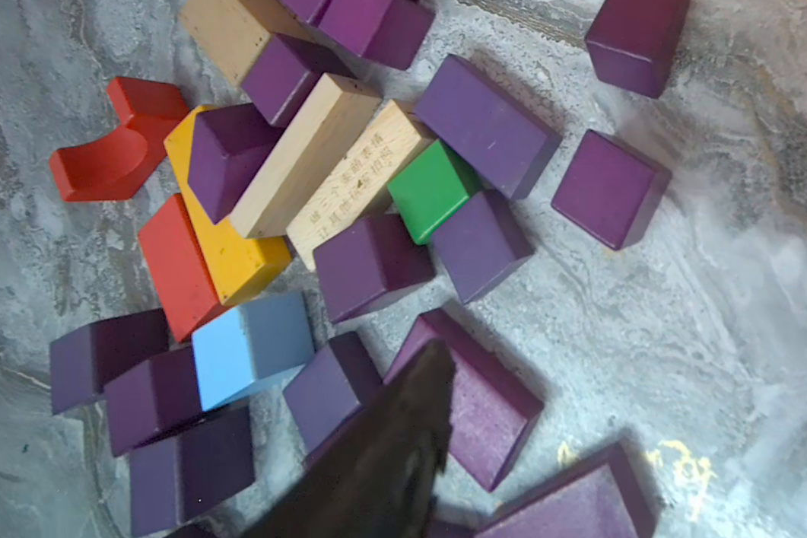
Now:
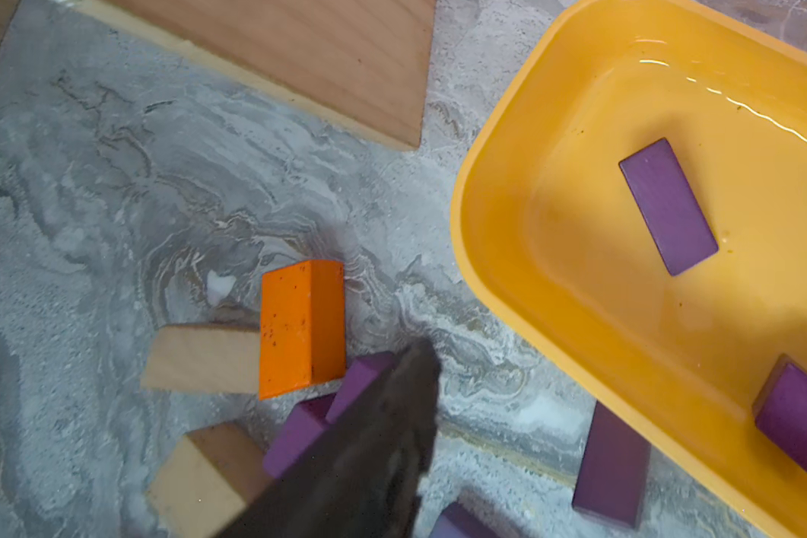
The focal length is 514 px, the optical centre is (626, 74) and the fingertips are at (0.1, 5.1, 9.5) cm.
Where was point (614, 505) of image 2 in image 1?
[640, 33]
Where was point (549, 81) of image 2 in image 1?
out of view
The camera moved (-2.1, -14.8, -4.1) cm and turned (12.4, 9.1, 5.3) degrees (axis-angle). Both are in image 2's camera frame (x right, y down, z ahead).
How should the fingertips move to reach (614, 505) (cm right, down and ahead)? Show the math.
Match in image 1: (640, 33)
Lens distortion: small, but non-square pixels can throw off triangulation
Estimated depth: about 22.8 cm
Right of the camera: about -0.5 cm
Down from the camera: about 17.9 cm
From the fingertips = (right, down, depth) - fingertips = (-0.5, 17.9, 22.8) - (0.1, 5.1, 9.5) = (-0.6, 12.8, 13.3) cm
If I closed now, would that point be between the fingertips? no
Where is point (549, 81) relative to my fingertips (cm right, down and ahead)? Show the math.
Match in image 1: out of view, so can't triangulate
Estimated depth: about 28.0 cm
Right of the camera = (x - centre x) * depth / focal length = (549 - 626) * 28.0 / 514 = -4.2 cm
Down from the camera = (y - centre y) * depth / focal length = (81 - 74) * 28.0 / 514 = 0.4 cm
From the fingertips = (right, down, depth) - fingertips = (-4.2, 0.4, 28.0) - (0.1, 5.1, 9.5) = (-4.3, -4.7, 18.5) cm
If I closed now, would that point be between the fingertips? no
